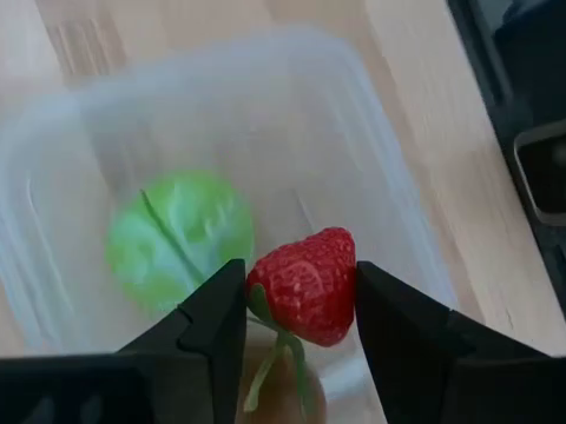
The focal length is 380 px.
| estimated 3D distance, the tupperware @ (21, 177) to the red strawberry @ (307, 289) | 0.131 m |
| which nearer pixel (47, 223) or pixel (399, 197) | pixel (47, 223) |
| how much farther the tupperware @ (21, 177) is than the red strawberry @ (307, 289) | 0.058 m |
| pixel (47, 223) distance from pixel (215, 167) | 0.072 m |
